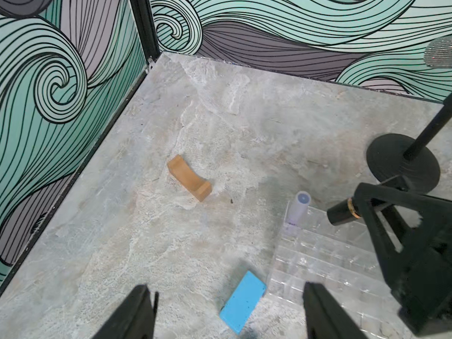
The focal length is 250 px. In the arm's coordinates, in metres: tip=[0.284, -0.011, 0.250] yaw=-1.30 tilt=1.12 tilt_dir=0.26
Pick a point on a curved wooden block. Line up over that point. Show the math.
Curved wooden block: at (194, 183)
Where the gripper would land: (225, 337)
Offset right in the picture ~ -0.049 m
Offset up in the picture ~ 0.186 m
Picture right, in the arm's axes = (cos(yaw), sin(yaw)) = (cos(-1.30), sin(-1.30)) = (0.267, -0.964)
Picture up, in the arm's axes = (-sin(yaw), cos(yaw)) = (0.964, 0.267)
Move = offset right * picture right + offset up * picture up = -0.049 * (0.267, -0.964) + 0.186 * (0.964, 0.267) = (0.166, 0.097) m
Goal = tip + move = (0.284, -0.011) + (0.166, 0.097) = (0.450, 0.086) m
Length of the move = sqrt(0.166**2 + 0.097**2) = 0.192 m
Lined up already (within 0.02 m)? 0.192 >= 0.02, so no
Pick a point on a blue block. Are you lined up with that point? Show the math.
Blue block: at (239, 307)
Where the gripper would land: (225, 337)
Offset right in the picture ~ 0.015 m
Offset up in the picture ~ 0.025 m
Picture right, in the arm's axes = (cos(yaw), sin(yaw)) = (cos(-1.30), sin(-1.30)) = (0.267, -0.964)
Picture up, in the arm's axes = (-sin(yaw), cos(yaw)) = (0.964, 0.267)
Move = offset right * picture right + offset up * picture up = 0.015 * (0.267, -0.964) + 0.025 * (0.964, 0.267) = (0.028, -0.008) m
Goal = tip + move = (0.284, -0.011) + (0.028, -0.008) = (0.312, -0.019) m
Length of the move = sqrt(0.028**2 + (-0.008)**2) = 0.029 m
Lined up (within 0.02 m)? 0.029 >= 0.02, so no
